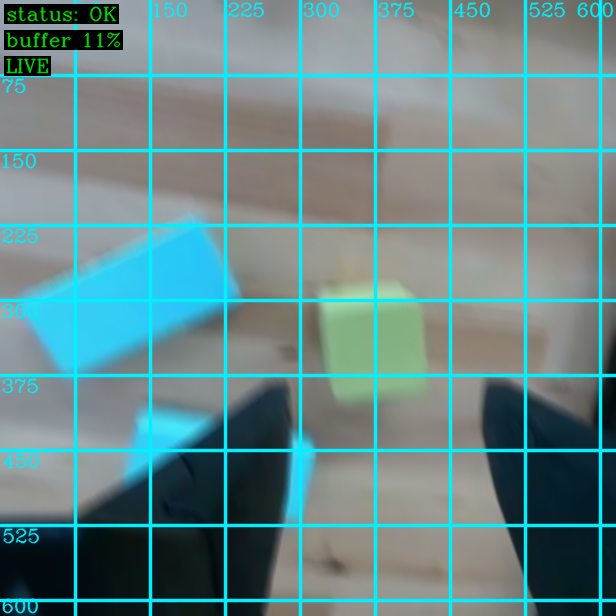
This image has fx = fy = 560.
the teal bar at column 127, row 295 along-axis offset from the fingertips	3 inches.
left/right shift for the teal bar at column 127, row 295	Left: 3 inches.
